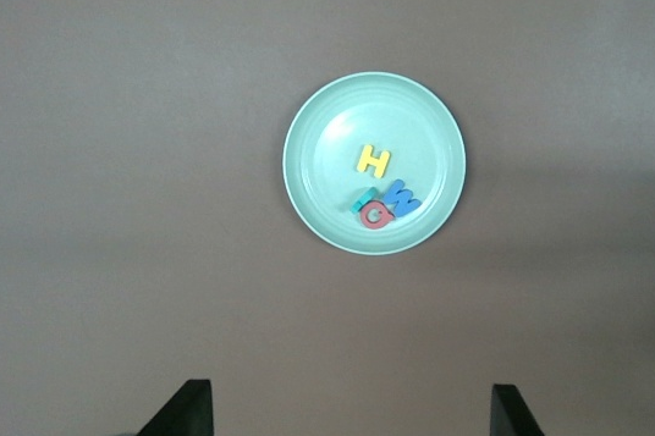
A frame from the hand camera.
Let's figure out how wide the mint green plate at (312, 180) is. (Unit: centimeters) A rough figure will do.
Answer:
20 cm
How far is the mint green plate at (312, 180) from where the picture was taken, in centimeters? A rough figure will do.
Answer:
54 cm
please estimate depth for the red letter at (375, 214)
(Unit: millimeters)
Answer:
547 mm
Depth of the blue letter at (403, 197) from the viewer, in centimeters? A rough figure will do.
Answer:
54 cm
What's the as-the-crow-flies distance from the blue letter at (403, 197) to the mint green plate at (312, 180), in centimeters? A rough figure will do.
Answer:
11 cm
